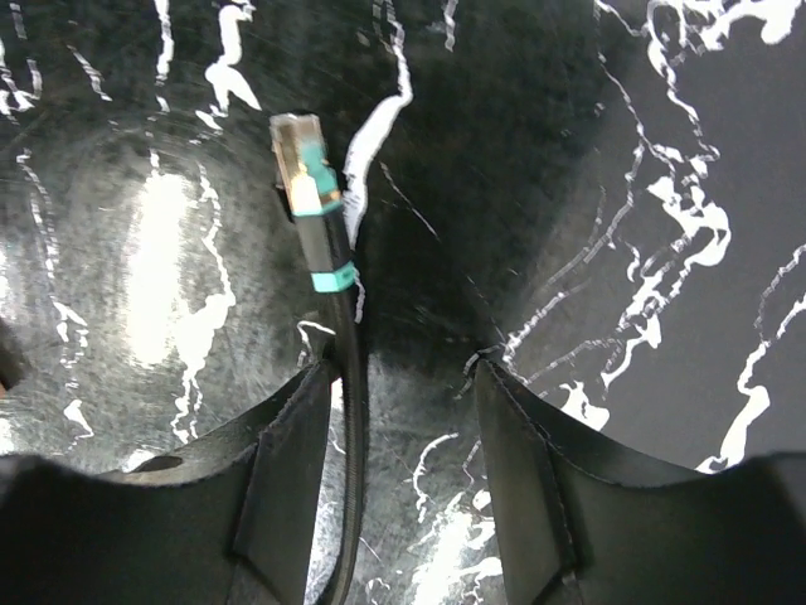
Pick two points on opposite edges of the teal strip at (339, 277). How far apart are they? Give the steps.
True size ~ 1.2 cm
Edges: (313, 286), (355, 273)
Apparent size = sqrt((355 - 313)**2 + (286 - 273)**2) = 44 px
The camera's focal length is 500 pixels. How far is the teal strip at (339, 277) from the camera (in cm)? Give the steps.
Distance = focal length * true size / apparent size = 500 * 1.2 / 44 = 13.6 cm
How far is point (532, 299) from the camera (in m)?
0.145
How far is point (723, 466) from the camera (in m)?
0.171
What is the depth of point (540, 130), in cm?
12.6
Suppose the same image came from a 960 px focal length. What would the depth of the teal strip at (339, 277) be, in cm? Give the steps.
Distance = focal length * true size / apparent size = 960 * 1.2 / 44 = 26.2 cm
